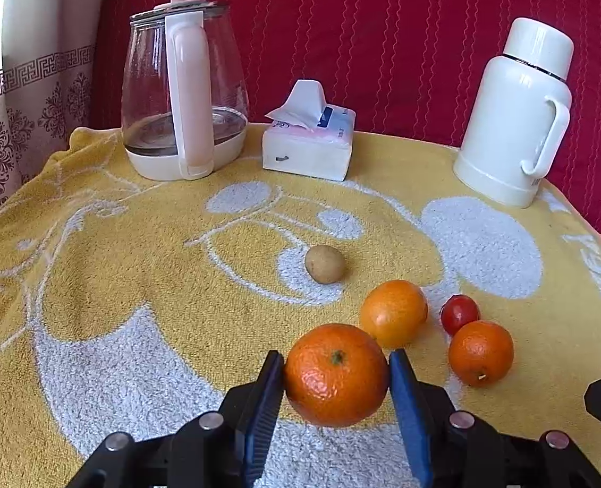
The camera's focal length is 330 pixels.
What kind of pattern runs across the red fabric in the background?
It has wavy vertical lines of stitching running down it.
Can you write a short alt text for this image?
Gripper reaching an orange fruit on a towel-covered surface.
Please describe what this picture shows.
A black gripper is at a large orange fruit on a yellow and white towel, with smaller fruits, a glass jug, a pack of tissues and a white flask around it.
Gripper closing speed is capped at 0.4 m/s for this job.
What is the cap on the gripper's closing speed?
The closing speed is capped at 0.4 m/s.
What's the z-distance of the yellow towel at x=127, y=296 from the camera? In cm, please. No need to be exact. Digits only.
20
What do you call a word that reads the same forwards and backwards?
A palindrome
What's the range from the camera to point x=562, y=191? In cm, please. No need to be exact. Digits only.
73
